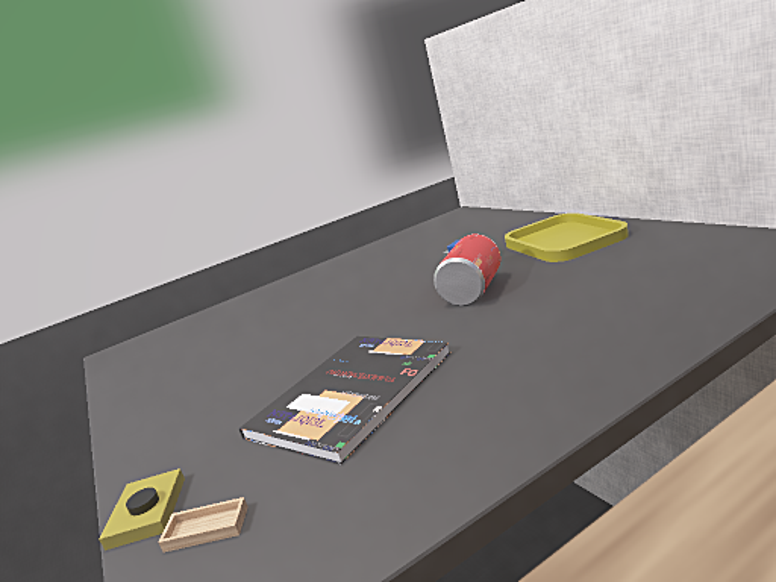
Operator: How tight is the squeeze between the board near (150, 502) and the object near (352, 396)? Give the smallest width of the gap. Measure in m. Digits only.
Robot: 0.07
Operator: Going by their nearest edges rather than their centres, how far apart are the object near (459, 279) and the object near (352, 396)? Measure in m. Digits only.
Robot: 0.12
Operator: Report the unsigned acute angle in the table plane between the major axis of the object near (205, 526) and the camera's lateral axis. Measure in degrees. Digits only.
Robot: 1
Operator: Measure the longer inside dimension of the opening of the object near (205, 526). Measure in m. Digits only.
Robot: 0.06
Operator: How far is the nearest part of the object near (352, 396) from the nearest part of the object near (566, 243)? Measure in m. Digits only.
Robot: 0.29
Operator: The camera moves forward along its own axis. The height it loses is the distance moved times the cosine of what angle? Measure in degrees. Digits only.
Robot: 71
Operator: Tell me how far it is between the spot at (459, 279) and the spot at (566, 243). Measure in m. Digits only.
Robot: 0.25
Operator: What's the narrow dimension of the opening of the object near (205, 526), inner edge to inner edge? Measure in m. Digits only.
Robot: 0.03
